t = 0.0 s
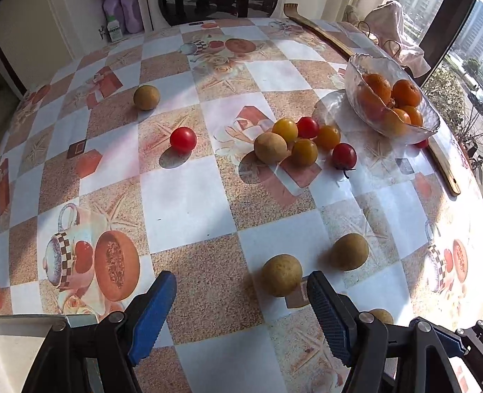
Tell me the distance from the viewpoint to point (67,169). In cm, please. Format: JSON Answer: {"value_cm": 16.5}
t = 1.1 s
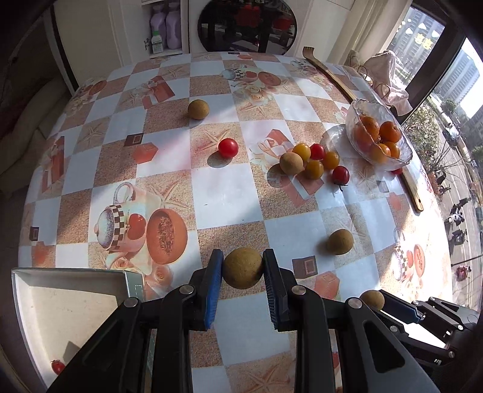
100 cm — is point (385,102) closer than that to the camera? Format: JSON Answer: {"value": true}
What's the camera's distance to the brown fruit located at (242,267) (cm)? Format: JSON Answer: {"value_cm": 10.6}
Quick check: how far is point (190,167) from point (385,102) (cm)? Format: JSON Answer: {"value_cm": 81.0}
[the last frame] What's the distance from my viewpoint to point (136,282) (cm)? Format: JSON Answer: {"value_cm": 12.5}
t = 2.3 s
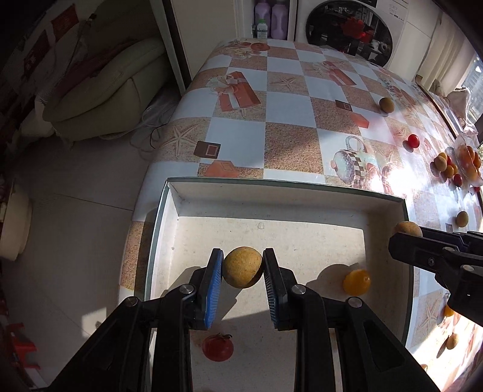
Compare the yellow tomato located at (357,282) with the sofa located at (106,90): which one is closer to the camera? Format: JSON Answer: {"value": "yellow tomato"}
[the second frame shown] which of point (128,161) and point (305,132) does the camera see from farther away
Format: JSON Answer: {"value": "point (305,132)"}
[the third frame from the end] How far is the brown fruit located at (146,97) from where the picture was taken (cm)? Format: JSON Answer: {"value_cm": 17.7}
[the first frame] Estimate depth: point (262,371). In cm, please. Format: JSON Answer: {"value_cm": 10.9}
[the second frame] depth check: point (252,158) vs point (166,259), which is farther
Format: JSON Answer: {"value": "point (252,158)"}
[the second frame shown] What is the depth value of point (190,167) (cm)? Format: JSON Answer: {"value_cm": 19.0}
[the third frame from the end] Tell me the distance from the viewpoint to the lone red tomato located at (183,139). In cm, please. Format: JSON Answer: {"value_cm": 16.0}
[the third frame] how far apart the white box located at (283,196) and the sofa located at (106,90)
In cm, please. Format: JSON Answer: {"value_cm": 89.5}
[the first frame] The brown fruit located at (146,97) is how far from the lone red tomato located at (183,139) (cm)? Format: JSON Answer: {"value_cm": 7.0}
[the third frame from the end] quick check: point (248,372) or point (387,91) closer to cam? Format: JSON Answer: {"value": "point (248,372)"}
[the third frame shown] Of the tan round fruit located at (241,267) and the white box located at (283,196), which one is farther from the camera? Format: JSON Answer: {"value": "white box"}
